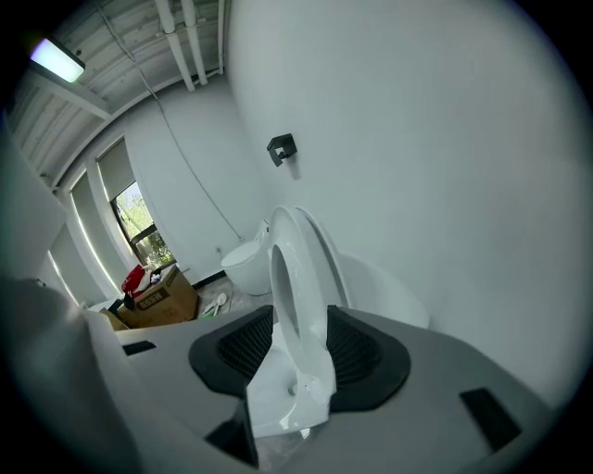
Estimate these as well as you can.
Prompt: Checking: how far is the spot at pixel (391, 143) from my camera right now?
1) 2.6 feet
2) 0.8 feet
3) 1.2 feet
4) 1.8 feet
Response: 2

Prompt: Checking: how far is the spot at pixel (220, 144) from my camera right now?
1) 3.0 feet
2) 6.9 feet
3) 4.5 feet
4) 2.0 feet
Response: 3

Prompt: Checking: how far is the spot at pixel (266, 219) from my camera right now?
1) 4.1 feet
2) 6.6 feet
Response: 1

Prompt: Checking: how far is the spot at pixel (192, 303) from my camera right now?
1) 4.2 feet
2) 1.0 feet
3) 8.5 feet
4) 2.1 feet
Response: 1

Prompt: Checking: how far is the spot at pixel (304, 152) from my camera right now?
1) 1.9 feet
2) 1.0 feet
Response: 1

